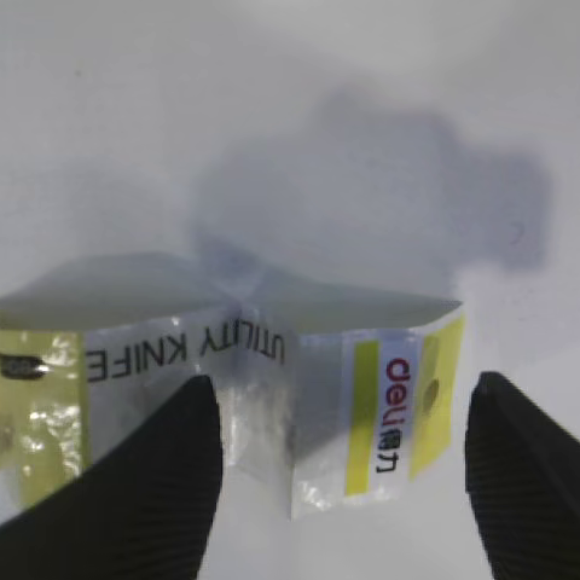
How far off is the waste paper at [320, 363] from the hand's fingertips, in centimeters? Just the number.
1.2
